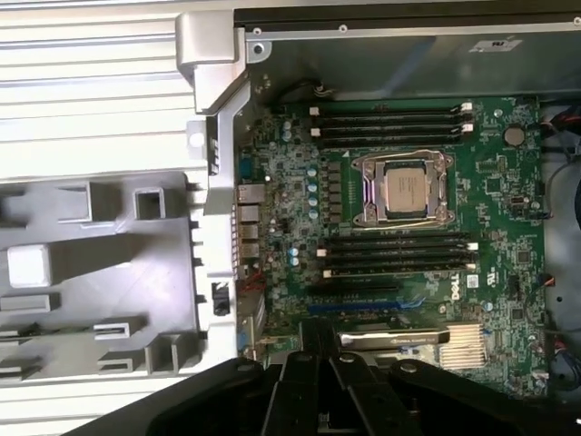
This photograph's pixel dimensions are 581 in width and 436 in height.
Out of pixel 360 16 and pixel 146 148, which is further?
pixel 146 148

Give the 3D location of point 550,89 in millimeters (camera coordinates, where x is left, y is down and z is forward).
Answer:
(-250, -127, 338)

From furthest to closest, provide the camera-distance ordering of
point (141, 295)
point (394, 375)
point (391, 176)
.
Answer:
point (141, 295) > point (391, 176) > point (394, 375)

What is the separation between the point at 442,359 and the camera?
0.355m

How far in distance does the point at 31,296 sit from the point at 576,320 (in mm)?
560

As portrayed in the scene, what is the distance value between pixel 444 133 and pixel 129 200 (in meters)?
0.328

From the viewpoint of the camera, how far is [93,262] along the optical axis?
11.68 inches

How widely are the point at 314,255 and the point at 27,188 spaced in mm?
309

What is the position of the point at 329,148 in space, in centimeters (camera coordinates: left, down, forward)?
(-4.0, -7.4, 35.7)

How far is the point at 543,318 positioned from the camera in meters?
0.357

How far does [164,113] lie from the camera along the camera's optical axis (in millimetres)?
379

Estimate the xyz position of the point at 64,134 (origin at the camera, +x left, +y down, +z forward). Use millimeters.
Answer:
(243, -94, 380)

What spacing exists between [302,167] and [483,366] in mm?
272

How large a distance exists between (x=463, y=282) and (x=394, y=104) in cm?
19.2

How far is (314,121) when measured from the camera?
1.143ft

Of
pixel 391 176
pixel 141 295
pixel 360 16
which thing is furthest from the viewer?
pixel 141 295

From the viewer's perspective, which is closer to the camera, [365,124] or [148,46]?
[365,124]

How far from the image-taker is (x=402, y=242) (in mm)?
356

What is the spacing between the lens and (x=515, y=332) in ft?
1.177

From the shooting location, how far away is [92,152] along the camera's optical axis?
38.0 centimetres

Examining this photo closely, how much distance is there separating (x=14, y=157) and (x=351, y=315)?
391 millimetres

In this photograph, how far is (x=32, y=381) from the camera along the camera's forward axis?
0.383 metres
